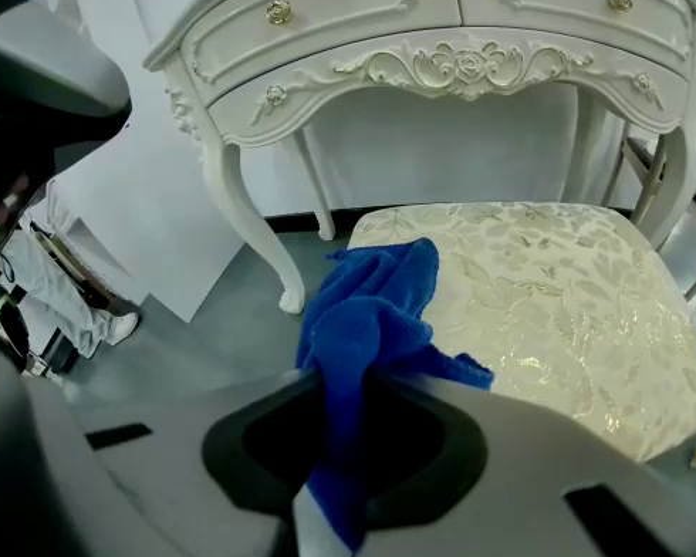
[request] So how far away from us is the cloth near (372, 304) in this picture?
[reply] About 0.108 m.
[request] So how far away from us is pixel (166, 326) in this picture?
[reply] About 0.854 m.
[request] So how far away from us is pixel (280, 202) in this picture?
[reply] About 0.932 m.
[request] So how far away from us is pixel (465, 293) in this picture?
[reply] About 0.133 m.
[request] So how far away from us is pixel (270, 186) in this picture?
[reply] About 0.876 m.
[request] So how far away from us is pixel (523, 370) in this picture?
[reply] About 0.093 m.
